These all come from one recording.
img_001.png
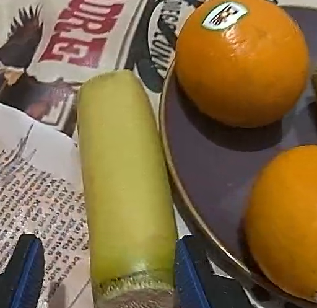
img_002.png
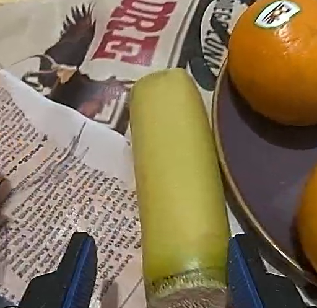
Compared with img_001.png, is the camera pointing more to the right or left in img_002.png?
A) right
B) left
B)

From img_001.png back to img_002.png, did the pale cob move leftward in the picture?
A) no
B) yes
A)

